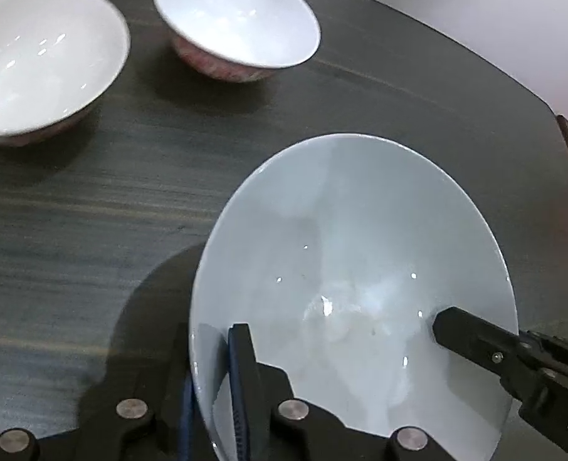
How far off is point (7, 178) from whoever took this picture? Use a full sentence.
The picture puts point (7, 178) at a depth of 16.9 cm.
Which lies at the greater depth: point (444, 37) or point (261, 279)? Use a full sentence.
Between point (444, 37) and point (261, 279), the more distant from the lens is point (444, 37).
Tell me how far it is between point (368, 45) and point (444, 37). Tell me briefly.
Straight-line distance, point (368, 45) to point (444, 37): 19.7 cm.
Which of these two is further from the camera: point (413, 175), point (410, 443)? Use a full sentence.
Between point (413, 175) and point (410, 443), the object deeper in the scene is point (413, 175).
Length of the straight line joining point (261, 279) and point (7, 178)? Use a full sentence.
The distance of point (261, 279) from point (7, 178) is about 15.2 cm.
Give the depth of point (311, 351) relative to the camera. Use a full sentence.
From the look of it, point (311, 351) is 15.6 cm from the camera.
How far off is point (410, 443) from point (311, 351)? Use a full sentence.
Point (410, 443) lies at a distance from point (311, 351) of about 9.0 cm.
30 cm — is point (368, 45) closer than that to the camera?
no
